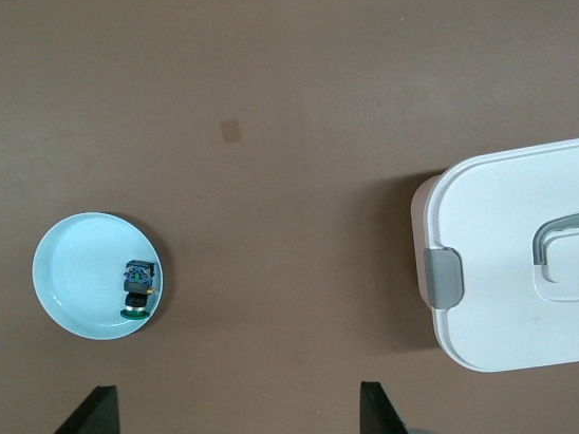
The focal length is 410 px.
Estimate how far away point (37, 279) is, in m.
0.577
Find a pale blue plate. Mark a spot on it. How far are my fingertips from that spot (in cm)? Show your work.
Where the fingertips would meet: pixel (241, 390), depth ≈ 16.4 cm
Pale blue plate: pixel (81, 257), depth ≈ 58.5 cm
Forward = object depth − fingertip depth = 58.5 − 16.4 = 42.1 cm
Right of the fingertips ≈ -25.6 cm
Down from the fingertips ≈ -3.2 cm
Total distance = √(forward² + right² + down²) = √(42.1² + (-25.6)² + (-3.2)²) = 49.4 cm
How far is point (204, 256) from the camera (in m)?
0.582
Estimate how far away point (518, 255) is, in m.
0.418
